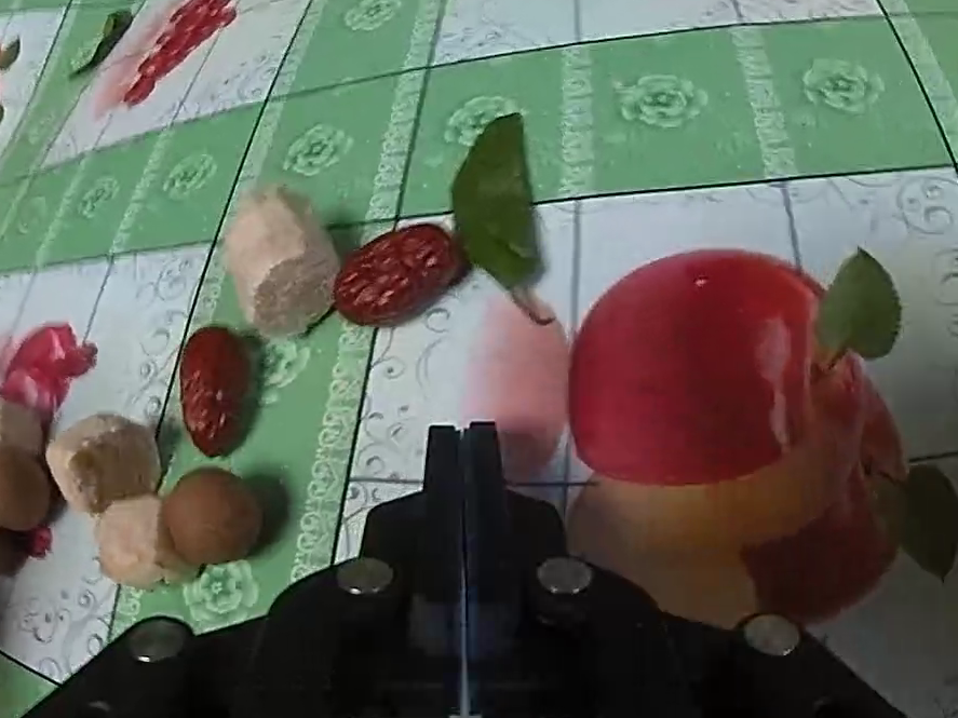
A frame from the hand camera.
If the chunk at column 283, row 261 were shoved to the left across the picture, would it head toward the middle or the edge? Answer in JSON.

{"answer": "the edge"}

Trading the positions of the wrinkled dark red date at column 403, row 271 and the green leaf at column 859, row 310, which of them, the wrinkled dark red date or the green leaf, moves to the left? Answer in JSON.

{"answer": "the green leaf"}

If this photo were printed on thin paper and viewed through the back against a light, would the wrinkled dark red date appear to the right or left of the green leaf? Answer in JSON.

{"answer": "right"}

